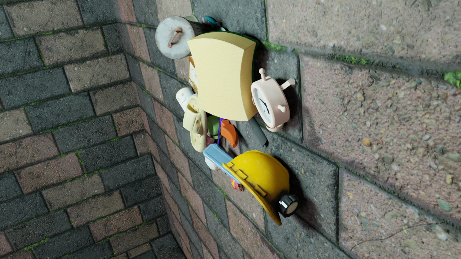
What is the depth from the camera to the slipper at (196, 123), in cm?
132.1
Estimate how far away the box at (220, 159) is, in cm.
126.7
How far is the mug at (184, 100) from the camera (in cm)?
151.3
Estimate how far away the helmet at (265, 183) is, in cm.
98.4
